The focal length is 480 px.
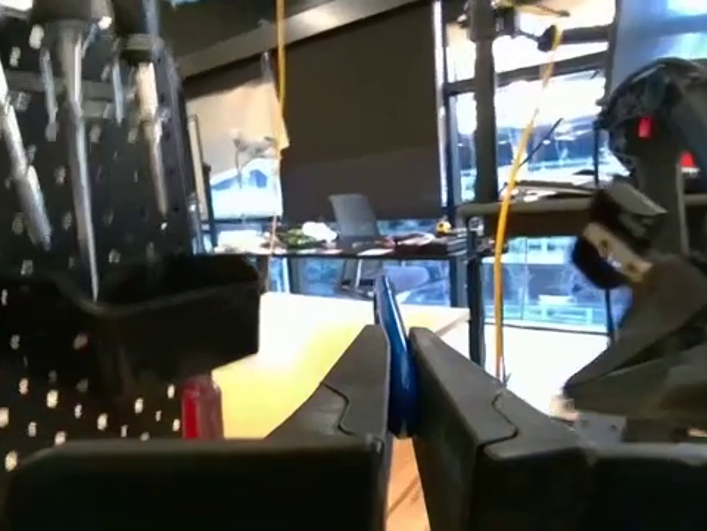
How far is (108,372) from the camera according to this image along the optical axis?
18.6 centimetres

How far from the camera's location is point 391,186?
3.468m

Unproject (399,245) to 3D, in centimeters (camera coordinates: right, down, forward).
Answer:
(21.7, -9.3, 226.4)

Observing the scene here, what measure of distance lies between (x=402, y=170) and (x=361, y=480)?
3.472 metres

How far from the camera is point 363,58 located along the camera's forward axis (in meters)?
3.441

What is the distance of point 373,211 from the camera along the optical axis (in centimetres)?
353.9

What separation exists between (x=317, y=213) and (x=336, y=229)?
553mm

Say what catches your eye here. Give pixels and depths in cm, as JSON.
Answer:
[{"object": "black bin", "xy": [164, 316], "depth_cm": 20.0}]

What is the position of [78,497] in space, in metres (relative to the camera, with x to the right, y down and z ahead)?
(-0.021, 0.018, 0.035)

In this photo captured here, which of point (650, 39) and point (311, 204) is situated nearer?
point (650, 39)

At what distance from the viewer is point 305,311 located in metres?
1.345

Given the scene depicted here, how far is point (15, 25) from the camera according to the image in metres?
0.238

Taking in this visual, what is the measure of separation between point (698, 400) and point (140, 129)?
324 mm

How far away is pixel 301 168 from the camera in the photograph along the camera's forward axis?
3.726 m

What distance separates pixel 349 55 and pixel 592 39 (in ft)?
9.070

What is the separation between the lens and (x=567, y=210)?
85.1cm

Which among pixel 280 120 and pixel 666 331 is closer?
pixel 666 331

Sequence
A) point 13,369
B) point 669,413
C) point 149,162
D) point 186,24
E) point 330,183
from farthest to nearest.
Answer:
point 186,24, point 330,183, point 149,162, point 13,369, point 669,413
